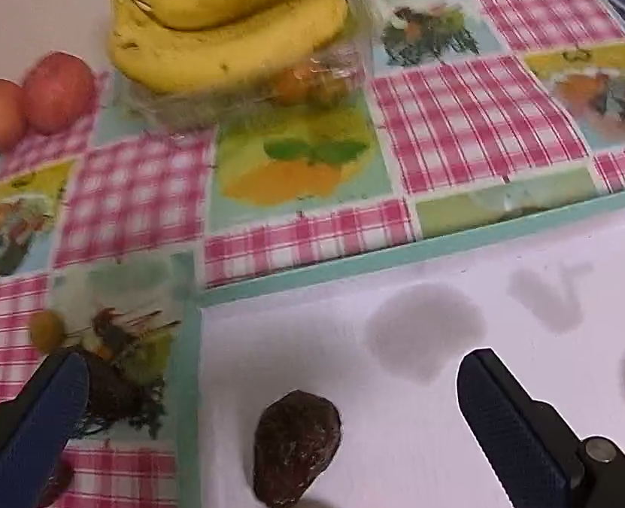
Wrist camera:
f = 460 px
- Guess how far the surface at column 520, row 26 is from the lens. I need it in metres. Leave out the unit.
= 0.328
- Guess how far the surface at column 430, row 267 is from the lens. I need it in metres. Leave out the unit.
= 0.228
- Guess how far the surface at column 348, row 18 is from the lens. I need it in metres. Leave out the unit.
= 0.286
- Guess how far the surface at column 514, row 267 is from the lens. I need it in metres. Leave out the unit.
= 0.225
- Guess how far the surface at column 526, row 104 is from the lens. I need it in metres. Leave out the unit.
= 0.275
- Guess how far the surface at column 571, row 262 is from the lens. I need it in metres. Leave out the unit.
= 0.219
